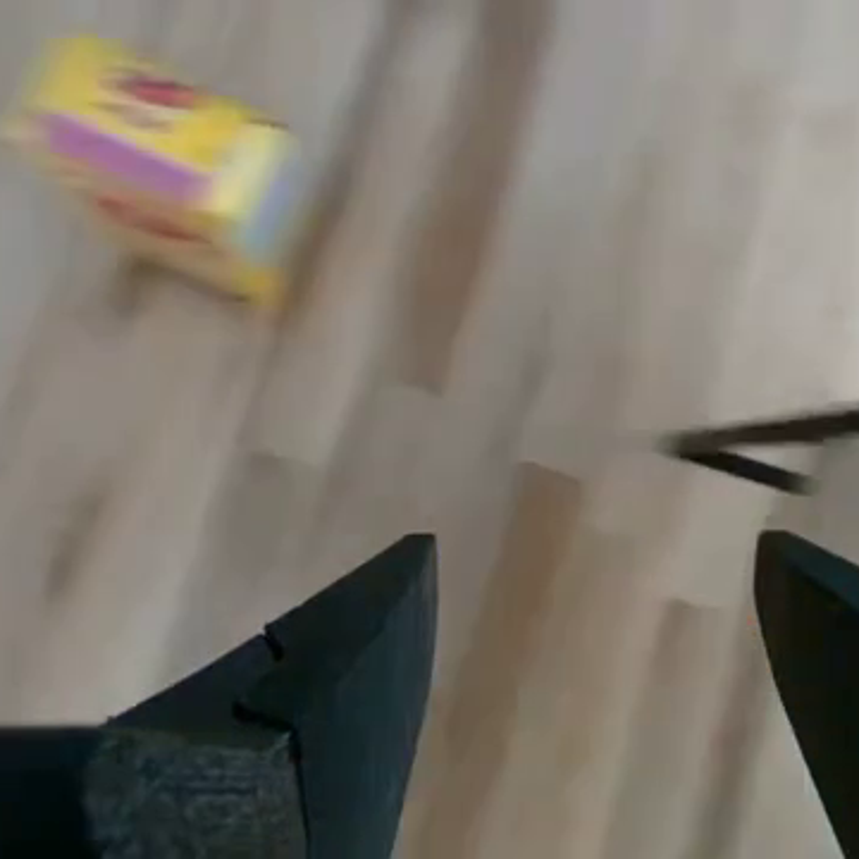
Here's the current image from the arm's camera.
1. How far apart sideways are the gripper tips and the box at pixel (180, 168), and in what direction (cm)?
12.2 left
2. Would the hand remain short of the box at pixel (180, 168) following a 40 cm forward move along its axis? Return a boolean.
false
